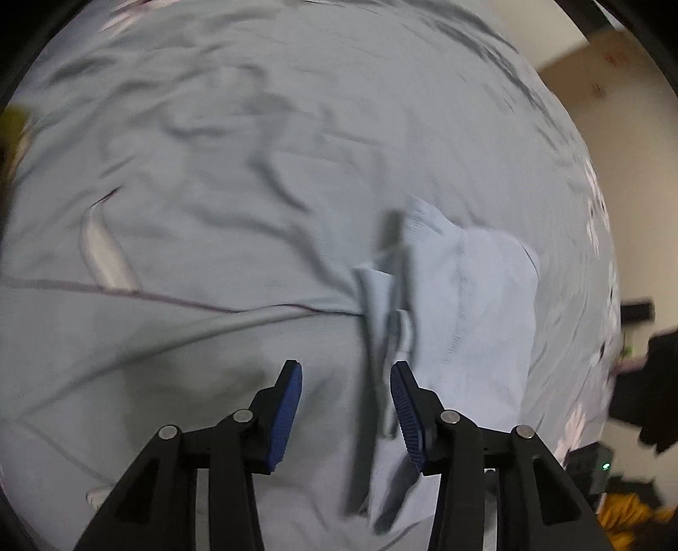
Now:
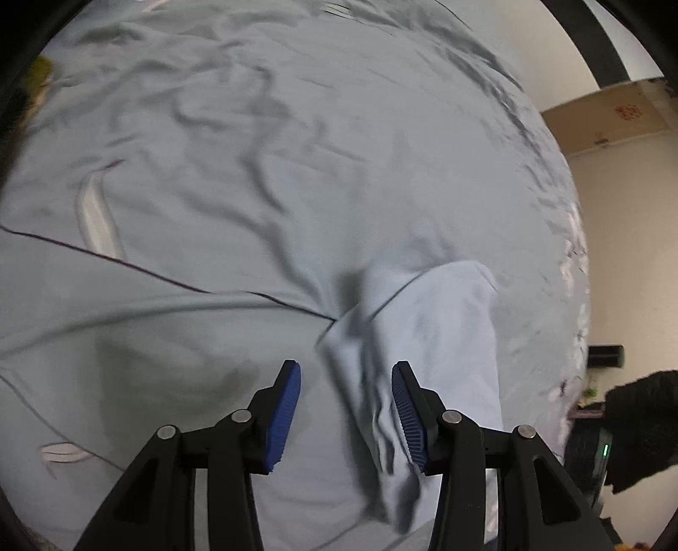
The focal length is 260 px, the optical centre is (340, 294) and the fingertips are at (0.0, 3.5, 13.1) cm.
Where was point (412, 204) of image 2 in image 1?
[437, 183]
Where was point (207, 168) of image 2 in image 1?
[214, 178]
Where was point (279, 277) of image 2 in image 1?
[313, 283]
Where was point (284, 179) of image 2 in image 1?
[300, 176]
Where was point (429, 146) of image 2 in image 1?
[441, 119]
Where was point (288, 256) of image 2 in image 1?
[320, 258]
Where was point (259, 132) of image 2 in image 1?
[263, 131]
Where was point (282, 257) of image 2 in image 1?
[314, 260]
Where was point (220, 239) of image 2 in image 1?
[242, 252]
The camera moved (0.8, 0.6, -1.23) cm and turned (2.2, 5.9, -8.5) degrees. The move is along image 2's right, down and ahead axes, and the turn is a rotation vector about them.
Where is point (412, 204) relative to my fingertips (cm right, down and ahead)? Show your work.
Match in image 1: (437, 183)
Lens distortion: too large to triangulate
Depth by eye ~ 20.0 cm
Right of the camera ~ 5.9 cm
Down from the camera ~ -7.5 cm
From the fingertips = (right, down, depth) - fingertips = (5.9, -7.5, 20.0) - (0.0, 3.5, 13.1) = (5.9, -11.0, 6.9) cm
Between the fingers? no
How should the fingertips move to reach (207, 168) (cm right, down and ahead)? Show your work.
Match in image 1: (214, 178)
Lens distortion: too large to triangulate
Depth by eye ~ 13.7 cm
Right of the camera ~ -8.6 cm
Down from the camera ~ -8.2 cm
From the fingertips = (right, down, depth) - fingertips = (-8.6, -8.2, 13.7) - (0.0, 3.5, 13.1) = (-8.6, -11.7, 0.6) cm
Between the fingers? no
